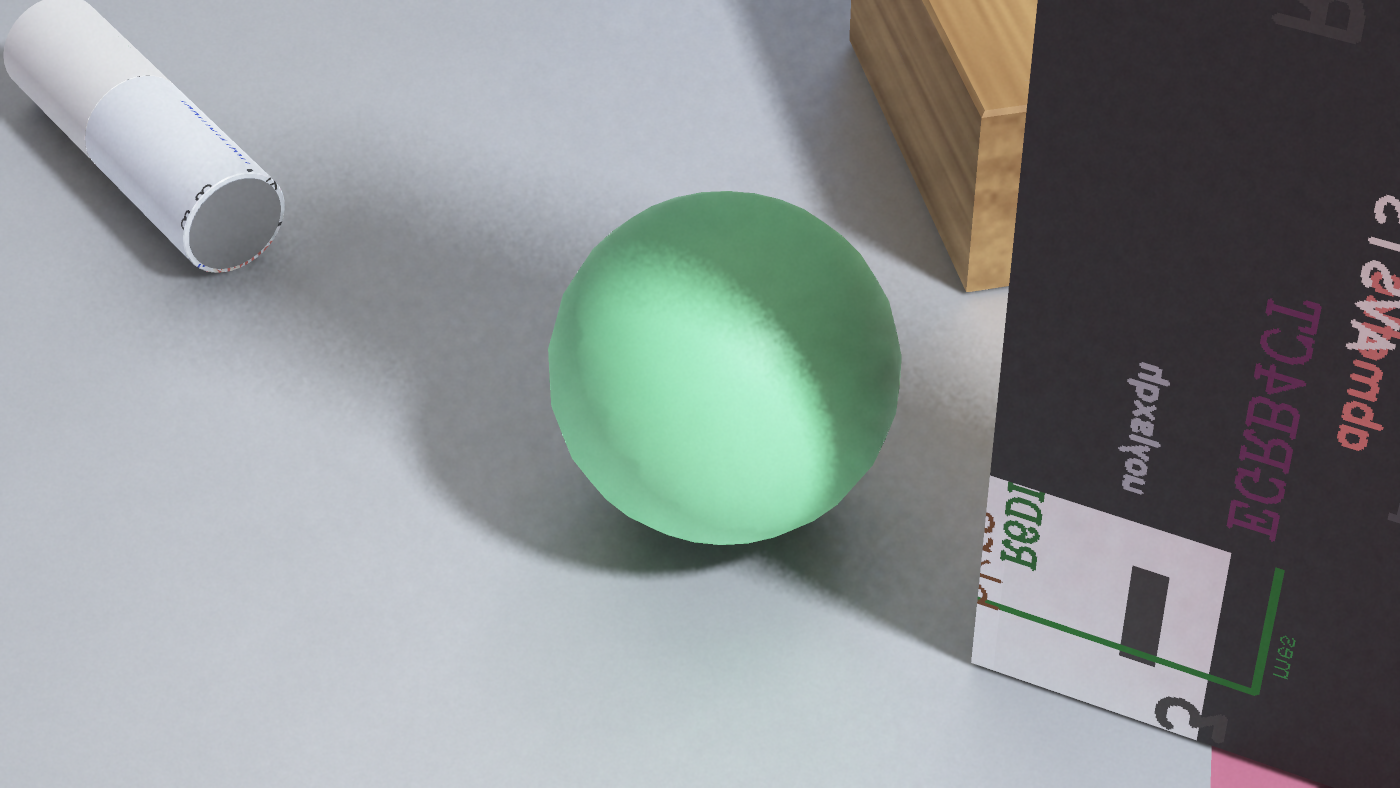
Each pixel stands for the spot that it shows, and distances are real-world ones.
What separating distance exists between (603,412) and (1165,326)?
9.4cm

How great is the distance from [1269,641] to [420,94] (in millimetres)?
220

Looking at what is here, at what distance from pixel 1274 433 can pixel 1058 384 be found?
0.031 meters

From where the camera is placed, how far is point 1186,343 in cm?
38.4

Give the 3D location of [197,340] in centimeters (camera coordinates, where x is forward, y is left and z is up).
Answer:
(50.2, 8.9, 1.0)

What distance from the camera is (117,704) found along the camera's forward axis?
43.9 centimetres

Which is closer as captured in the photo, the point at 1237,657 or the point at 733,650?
the point at 1237,657

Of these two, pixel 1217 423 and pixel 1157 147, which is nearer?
pixel 1157 147

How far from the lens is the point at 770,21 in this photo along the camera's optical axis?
0.574 m

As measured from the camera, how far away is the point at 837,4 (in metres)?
0.579

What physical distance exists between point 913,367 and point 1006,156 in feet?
0.132

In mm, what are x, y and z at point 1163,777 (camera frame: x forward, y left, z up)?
(429, -70, -58)

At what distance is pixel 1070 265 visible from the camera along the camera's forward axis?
15.14 inches

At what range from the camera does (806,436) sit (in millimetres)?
431

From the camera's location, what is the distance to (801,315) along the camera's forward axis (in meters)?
0.429

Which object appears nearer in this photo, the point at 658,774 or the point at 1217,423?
the point at 1217,423

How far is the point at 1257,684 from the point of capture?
41.9 centimetres
